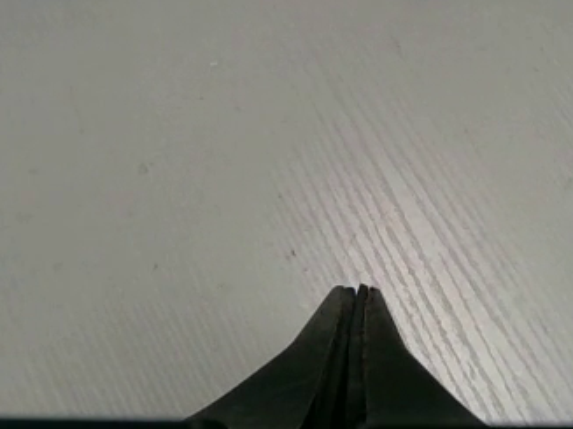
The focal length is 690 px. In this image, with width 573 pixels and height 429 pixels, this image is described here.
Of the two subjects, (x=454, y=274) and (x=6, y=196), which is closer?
(x=454, y=274)

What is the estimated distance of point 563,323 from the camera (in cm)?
25.3

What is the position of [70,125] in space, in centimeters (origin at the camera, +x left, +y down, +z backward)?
(8.8, -3.7, -29.9)

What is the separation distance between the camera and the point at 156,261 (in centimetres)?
27.7

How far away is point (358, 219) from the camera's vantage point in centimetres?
27.4

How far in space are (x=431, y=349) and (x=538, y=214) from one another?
70 millimetres

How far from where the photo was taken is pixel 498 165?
0.901 feet

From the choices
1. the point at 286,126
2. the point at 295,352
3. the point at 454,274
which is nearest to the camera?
the point at 295,352

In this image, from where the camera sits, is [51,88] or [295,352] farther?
[51,88]

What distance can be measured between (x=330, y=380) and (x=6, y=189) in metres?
0.232

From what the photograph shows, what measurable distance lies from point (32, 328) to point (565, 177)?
0.713 feet

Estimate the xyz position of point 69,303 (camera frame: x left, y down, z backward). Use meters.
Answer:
(0.082, 0.034, -0.275)

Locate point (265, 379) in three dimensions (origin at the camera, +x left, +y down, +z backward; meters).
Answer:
(0.003, 0.022, -0.094)

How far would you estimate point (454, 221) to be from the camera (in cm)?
26.9

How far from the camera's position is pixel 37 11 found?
0.317m

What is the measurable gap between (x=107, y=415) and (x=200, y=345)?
41 mm

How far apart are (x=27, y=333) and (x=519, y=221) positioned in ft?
0.640

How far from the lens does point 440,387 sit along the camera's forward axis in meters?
0.089

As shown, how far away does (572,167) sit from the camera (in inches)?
10.67

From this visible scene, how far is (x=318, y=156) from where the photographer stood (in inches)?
11.16

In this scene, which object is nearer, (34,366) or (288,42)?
(34,366)

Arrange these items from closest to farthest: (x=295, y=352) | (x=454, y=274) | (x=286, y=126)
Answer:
(x=295, y=352)
(x=454, y=274)
(x=286, y=126)

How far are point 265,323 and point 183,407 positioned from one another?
4.3cm
